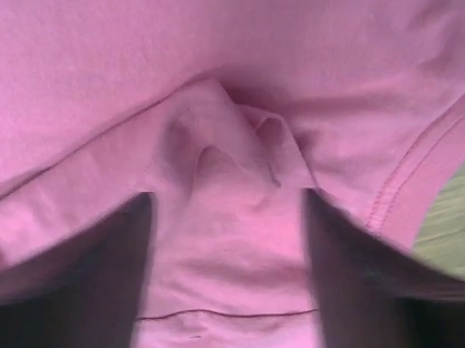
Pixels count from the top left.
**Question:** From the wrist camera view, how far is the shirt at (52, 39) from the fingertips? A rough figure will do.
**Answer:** 0.09 metres

